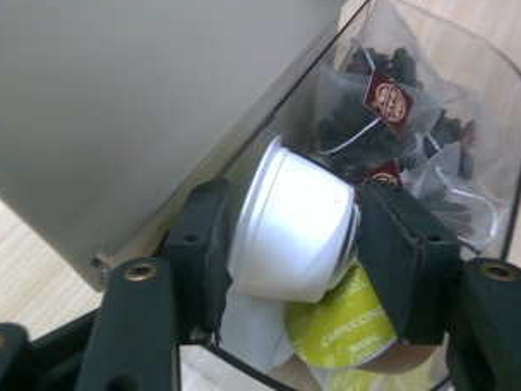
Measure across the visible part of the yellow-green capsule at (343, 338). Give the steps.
Physical size ~ 2.0 cm
Edges: (323, 299), (357, 365)
Size in the image = sqrt((357 - 323)**2 + (365 - 299)**2) = 74 px
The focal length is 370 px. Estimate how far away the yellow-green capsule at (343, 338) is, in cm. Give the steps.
Distance from the camera = focal length * physical size / size in the image = 370 * 2.0 / 74 = 10.0 cm
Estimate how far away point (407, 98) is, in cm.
14.6
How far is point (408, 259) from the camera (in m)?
0.072
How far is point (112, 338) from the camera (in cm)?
5.0
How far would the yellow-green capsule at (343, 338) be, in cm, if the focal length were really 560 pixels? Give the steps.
Distance from the camera = focal length * physical size / size in the image = 560 * 2.0 / 74 = 15.1 cm
